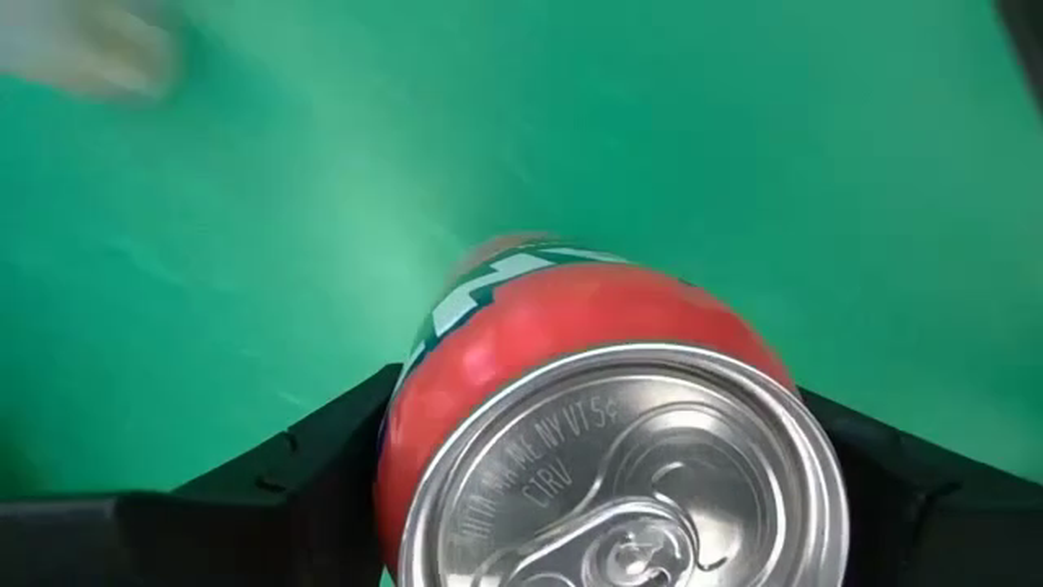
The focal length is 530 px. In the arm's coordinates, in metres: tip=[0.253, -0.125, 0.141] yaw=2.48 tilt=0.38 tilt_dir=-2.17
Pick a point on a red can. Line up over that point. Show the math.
Red can: pixel (595, 431)
Where the gripper would land: (575, 390)
Gap right in the image ≈ 0.000 m
Gap up in the image ≈ 0.002 m
Image right, in the arm's axes = (cos(yaw), sin(yaw)) = (cos(2.48), sin(2.48)) = (-0.789, 0.614)
Image up, in the arm's axes = (-sin(yaw), cos(yaw)) = (-0.614, -0.789)
Move = gap right × image right + gap up × image up = 0.000 × (-0.789, 0.614) + 0.002 × (-0.614, -0.789) = (-0.001, -0.002) m
New position = tip + move = (0.253, -0.125) + (-0.001, -0.002) = (0.252, -0.127) m
Distance to move = √((-0.001)² + (-0.002)²) = 0.002 m
Lined up before the move (within 0.02 m)? 0.002 < 0.02, so yes
